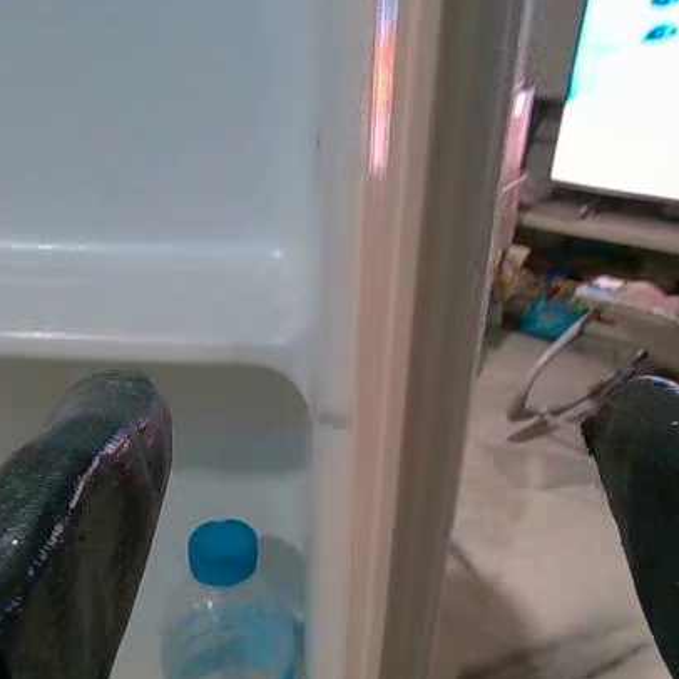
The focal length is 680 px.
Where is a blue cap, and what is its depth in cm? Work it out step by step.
Location: (223, 546)
Edges: (188, 552), (256, 552)
Size in the image = 256 - 188 = 68 px
True size ~ 2.9 cm
Depth = focal length * true size / size in the image = 680 * 2.9 / 68 = 29.0 cm
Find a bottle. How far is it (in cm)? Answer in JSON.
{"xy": [226, 633], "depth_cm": 29.7}
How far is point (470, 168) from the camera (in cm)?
22.9
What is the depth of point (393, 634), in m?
0.326
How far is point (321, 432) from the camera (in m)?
0.216
